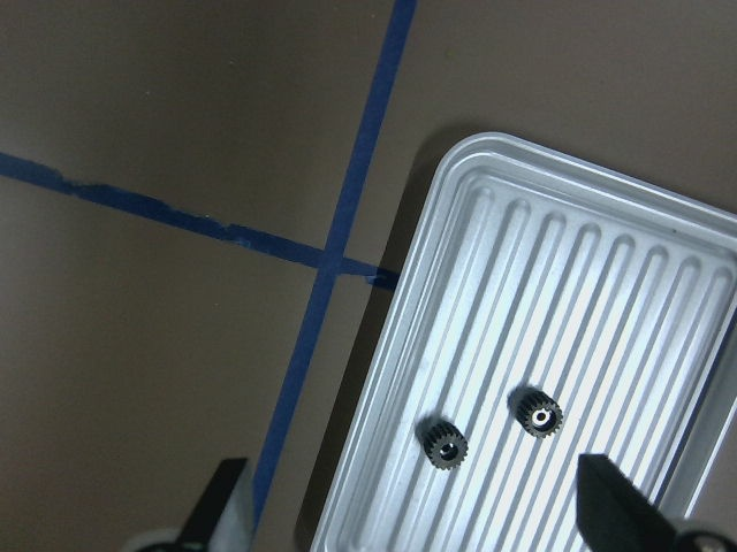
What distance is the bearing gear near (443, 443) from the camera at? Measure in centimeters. 27.4 centimeters
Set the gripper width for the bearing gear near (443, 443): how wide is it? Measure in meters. 0.021 meters
